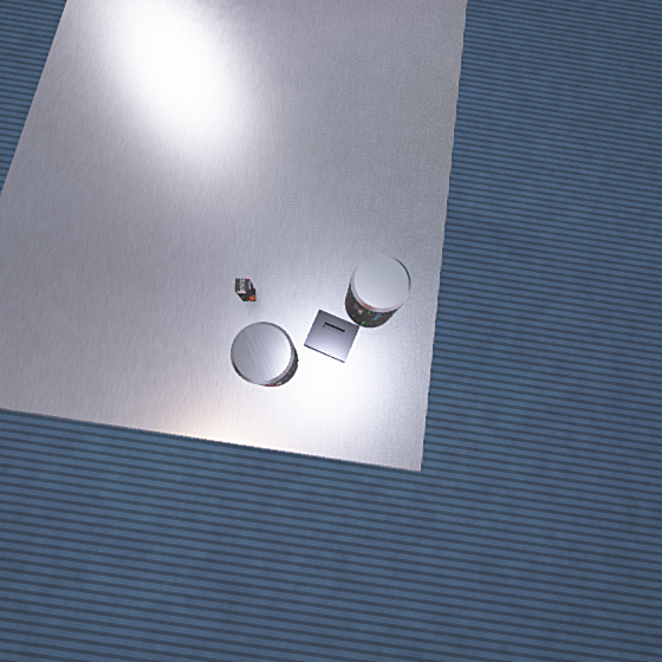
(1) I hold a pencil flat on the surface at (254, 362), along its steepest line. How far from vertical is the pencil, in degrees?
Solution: 90
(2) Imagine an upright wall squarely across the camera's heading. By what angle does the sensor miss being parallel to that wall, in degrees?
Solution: 80
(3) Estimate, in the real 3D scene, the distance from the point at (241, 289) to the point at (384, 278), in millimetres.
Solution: 190
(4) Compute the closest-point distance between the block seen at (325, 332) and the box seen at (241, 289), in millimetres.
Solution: 93
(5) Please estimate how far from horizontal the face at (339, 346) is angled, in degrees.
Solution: 0
